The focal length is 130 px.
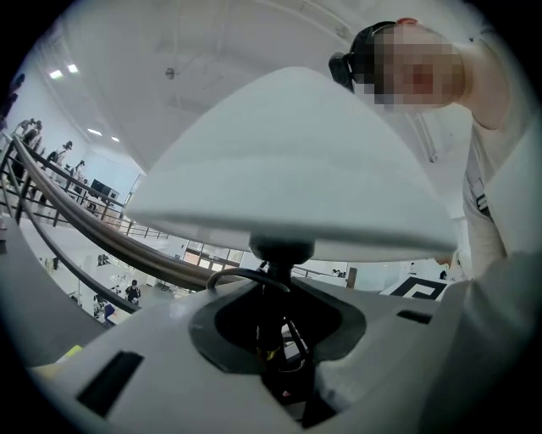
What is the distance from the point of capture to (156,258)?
12.31 inches

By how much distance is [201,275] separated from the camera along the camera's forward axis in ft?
1.182

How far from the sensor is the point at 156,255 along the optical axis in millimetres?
317

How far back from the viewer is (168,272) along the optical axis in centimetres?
31.3

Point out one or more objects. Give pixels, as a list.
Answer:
- shade (288, 177)
- dark stem (273, 292)

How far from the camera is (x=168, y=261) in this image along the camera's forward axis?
12.94 inches
